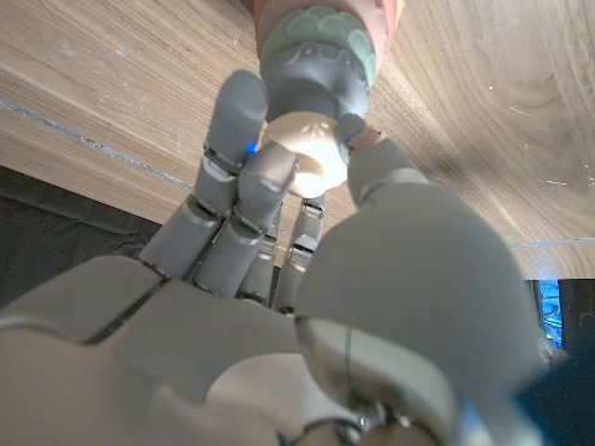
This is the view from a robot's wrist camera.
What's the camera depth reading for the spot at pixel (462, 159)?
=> 316 mm.
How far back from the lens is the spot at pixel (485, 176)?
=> 337 mm.
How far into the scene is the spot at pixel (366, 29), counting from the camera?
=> 136 mm.
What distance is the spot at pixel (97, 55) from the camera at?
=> 243 mm.
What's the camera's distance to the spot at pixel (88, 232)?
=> 547 mm.
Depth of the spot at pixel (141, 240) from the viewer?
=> 617 mm.
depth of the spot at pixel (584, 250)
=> 489 mm.
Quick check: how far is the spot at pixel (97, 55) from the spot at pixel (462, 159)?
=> 375 mm.
